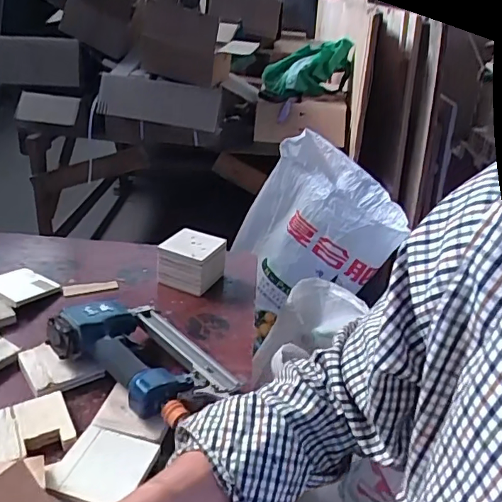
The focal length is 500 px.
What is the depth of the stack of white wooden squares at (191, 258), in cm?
93.0
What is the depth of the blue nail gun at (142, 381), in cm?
68.5
